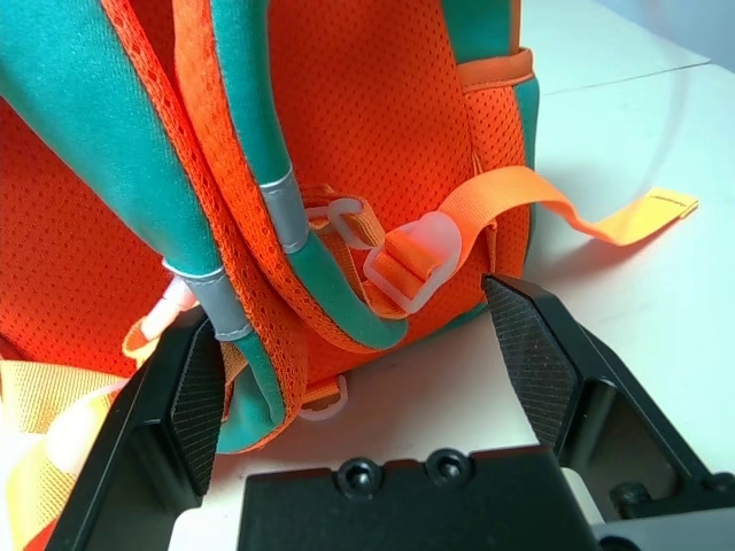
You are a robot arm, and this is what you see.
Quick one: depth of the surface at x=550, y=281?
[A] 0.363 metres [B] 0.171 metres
[A] 0.363 metres
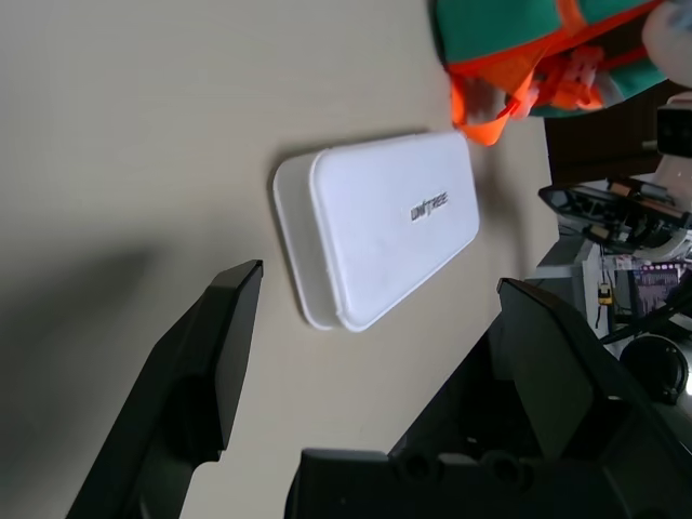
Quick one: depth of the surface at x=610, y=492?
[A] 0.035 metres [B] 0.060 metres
[B] 0.060 metres
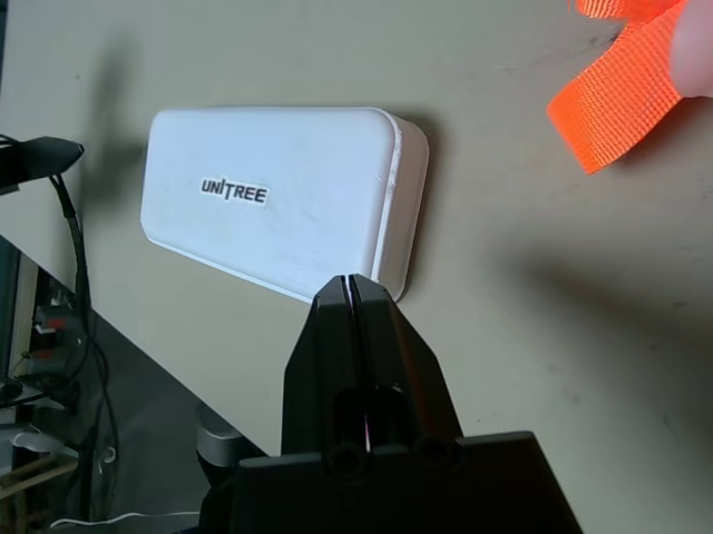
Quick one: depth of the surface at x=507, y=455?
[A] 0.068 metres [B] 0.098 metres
[A] 0.068 metres
